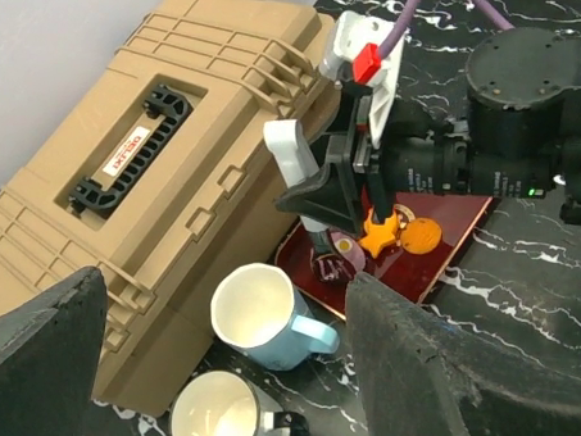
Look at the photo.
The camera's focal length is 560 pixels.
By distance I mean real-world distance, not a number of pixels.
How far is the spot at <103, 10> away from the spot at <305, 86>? 29 cm.
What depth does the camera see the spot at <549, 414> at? 6 cm.
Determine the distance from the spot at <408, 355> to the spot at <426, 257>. 51 cm.
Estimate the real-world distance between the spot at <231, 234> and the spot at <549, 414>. 51 cm.
